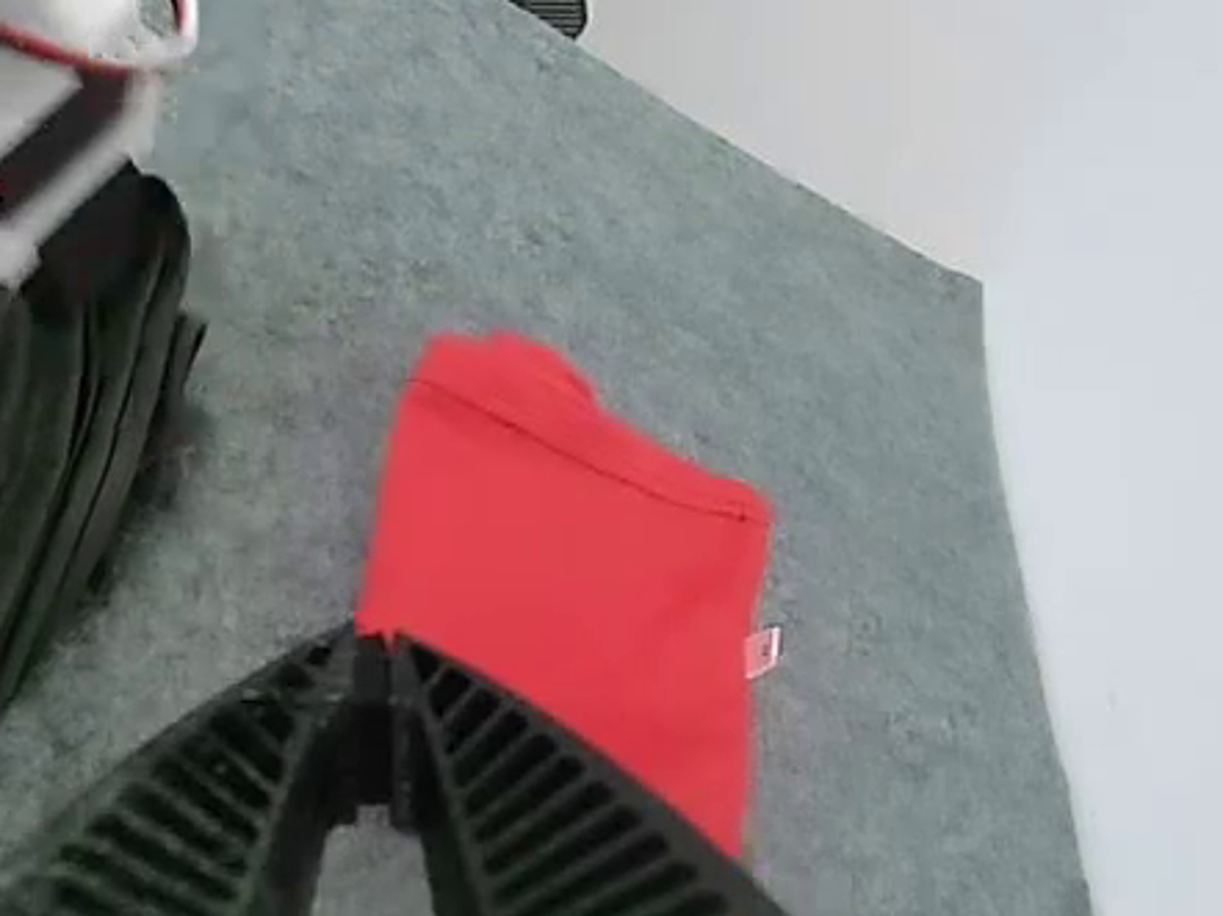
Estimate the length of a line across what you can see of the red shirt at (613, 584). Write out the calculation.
Real size ≈ 15.1 cm
Edges: (388, 449), (760, 673)
Size in pixels = √((760 − 388)² + (673 − 449)²) = 434 px
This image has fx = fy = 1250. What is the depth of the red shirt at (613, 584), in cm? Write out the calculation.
Distance = focal length × real size / size in pixels = 1250 × 15.1 / 434 = 43.5 cm
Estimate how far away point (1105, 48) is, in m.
0.702
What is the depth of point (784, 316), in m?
0.616
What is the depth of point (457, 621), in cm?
38.9
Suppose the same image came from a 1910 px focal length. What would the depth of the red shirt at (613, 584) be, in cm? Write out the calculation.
Distance = focal length × real size / size in pixels = 1910 × 15.1 / 434 = 66.5 cm
